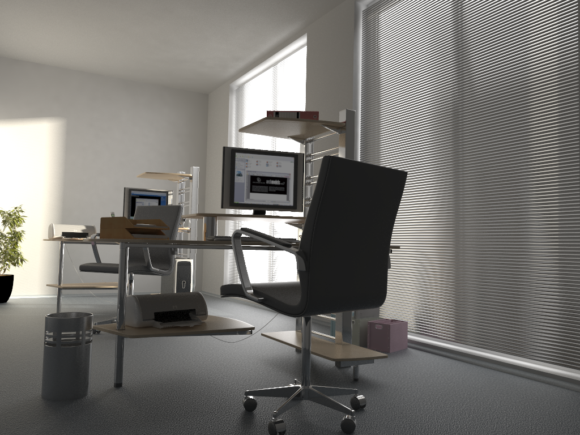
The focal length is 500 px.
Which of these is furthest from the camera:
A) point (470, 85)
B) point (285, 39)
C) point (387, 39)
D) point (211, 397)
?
point (285, 39)

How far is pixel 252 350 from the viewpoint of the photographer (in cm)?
343

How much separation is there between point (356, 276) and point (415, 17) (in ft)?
8.92

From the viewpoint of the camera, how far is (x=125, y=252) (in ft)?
8.26

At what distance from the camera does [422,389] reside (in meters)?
2.57

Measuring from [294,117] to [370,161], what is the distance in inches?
55.3

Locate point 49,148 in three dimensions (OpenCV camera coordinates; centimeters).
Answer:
(-310, -89, 648)

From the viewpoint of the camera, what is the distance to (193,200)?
18.0 feet

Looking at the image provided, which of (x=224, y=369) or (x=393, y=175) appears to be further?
(x=224, y=369)

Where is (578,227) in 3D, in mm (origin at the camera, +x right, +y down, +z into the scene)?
(1571, 57, 2734)

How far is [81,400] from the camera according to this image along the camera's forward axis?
7.43 ft

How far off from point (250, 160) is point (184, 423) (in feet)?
5.21

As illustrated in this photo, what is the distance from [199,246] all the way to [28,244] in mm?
4700

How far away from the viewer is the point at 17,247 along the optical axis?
5941 millimetres

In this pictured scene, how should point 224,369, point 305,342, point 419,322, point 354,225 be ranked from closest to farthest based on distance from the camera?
point 354,225
point 305,342
point 224,369
point 419,322

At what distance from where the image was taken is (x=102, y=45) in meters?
5.83

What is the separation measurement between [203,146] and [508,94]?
5.14 meters

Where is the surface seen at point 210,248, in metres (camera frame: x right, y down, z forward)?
(-0.41, 0.16, 2.58)

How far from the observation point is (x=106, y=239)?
2455 mm

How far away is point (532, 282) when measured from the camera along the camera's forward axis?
2.96 meters

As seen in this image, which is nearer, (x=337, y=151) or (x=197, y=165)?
(x=337, y=151)

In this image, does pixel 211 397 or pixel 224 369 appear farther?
pixel 224 369

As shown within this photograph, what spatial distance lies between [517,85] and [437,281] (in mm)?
1413
